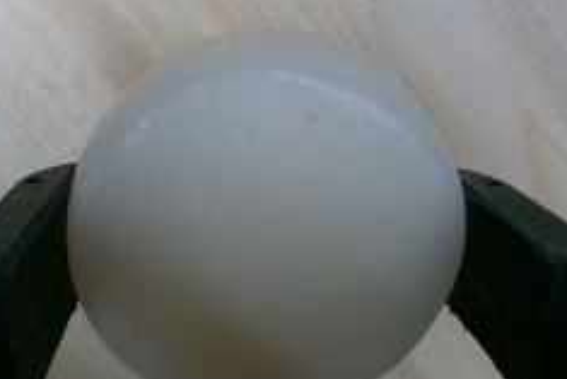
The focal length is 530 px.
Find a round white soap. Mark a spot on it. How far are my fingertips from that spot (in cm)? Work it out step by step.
Where the fingertips would meet: pixel (252, 196), depth ≈ 11.2 cm
Round white soap: pixel (266, 220), depth ≈ 7.6 cm
Forward = object depth - fingertip depth = 7.6 - 11.2 = -3.6 cm
Right of the fingertips ≈ -0.1 cm
Down from the fingertips ≈ 0.1 cm
Total distance = √(forward² + right² + down²) = √((-3.6)² + (-0.1)² + 0.1²) = 3.6 cm
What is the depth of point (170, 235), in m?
0.078
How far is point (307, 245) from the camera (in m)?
0.077
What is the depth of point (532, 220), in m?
0.076
